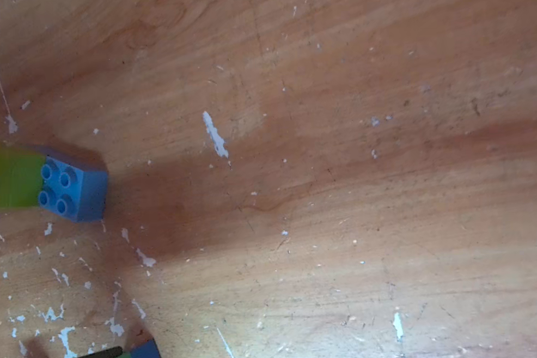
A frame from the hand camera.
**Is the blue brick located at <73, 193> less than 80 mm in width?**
yes

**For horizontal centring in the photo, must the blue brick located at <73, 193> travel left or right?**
right

